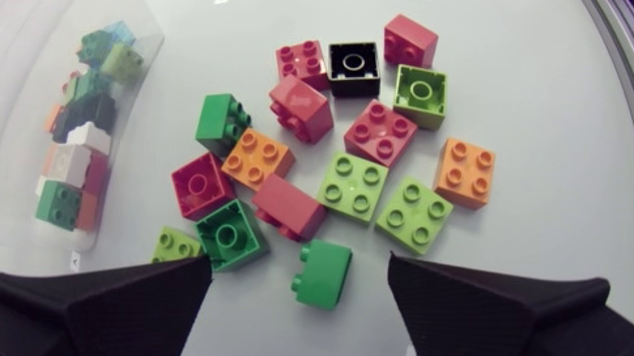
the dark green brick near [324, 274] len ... 0.032 metres
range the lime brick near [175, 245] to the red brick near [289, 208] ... 0.078 metres
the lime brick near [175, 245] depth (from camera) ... 0.169 metres
